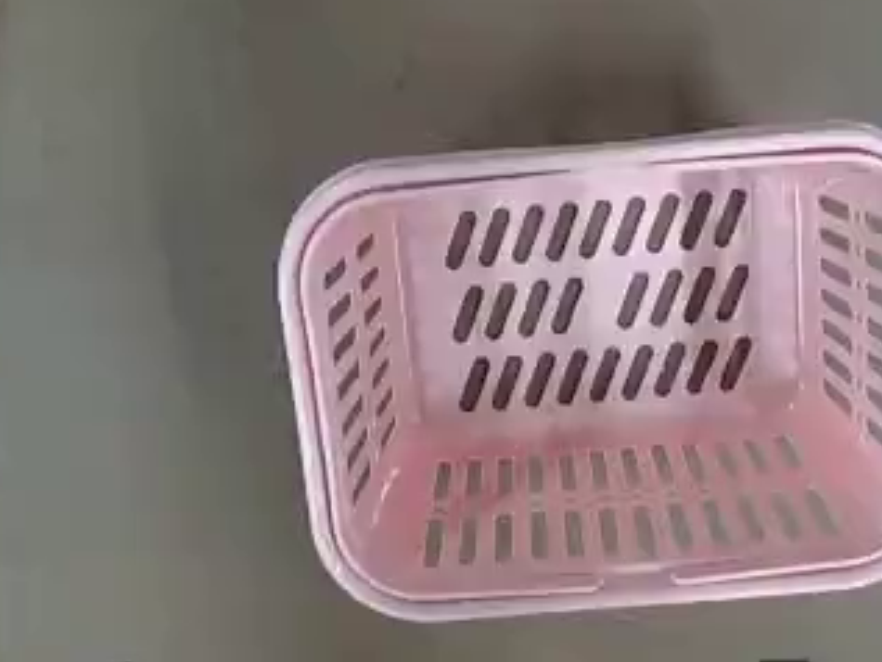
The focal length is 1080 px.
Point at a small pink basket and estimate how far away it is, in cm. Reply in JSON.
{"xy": [605, 374], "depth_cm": 60.6}
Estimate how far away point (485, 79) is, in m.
0.569
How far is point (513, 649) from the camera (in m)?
0.643
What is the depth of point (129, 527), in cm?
63.0
